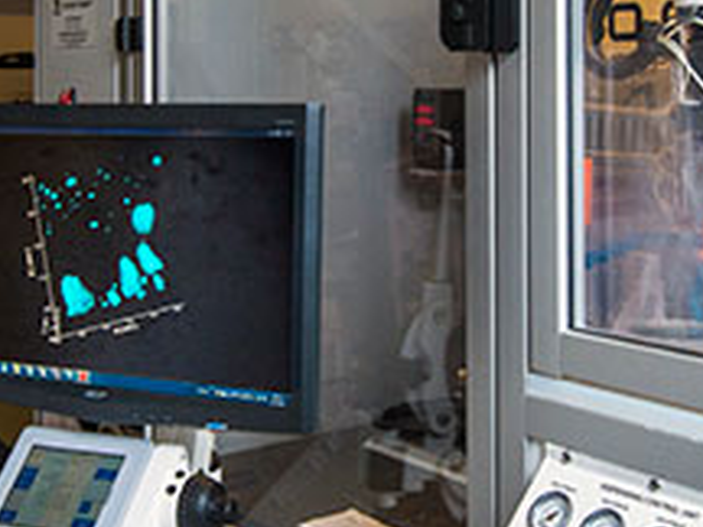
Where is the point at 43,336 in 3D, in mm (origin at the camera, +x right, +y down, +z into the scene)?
(-318, 76, 1474)

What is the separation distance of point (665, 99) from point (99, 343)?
2.07ft

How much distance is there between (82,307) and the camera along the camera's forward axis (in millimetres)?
1449

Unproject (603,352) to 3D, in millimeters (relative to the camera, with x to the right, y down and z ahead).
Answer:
(236, 84, 1336)

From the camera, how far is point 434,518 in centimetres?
162

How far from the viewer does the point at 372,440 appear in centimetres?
186

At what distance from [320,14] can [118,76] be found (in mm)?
339

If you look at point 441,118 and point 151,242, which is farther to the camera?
point 441,118

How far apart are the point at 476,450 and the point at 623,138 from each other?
36 cm

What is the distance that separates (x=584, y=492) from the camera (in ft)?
4.30

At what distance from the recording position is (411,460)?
1758 mm

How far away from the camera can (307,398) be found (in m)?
1.34

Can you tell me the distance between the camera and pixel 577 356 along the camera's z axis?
136 cm

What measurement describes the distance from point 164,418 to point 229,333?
112 millimetres

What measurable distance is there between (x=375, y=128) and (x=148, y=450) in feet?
2.30

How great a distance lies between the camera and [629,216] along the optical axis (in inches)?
57.4

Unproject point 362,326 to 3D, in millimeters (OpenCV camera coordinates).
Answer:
(15, 85, 1906)

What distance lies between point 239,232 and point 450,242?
19.1 inches

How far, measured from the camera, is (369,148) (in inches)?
76.8
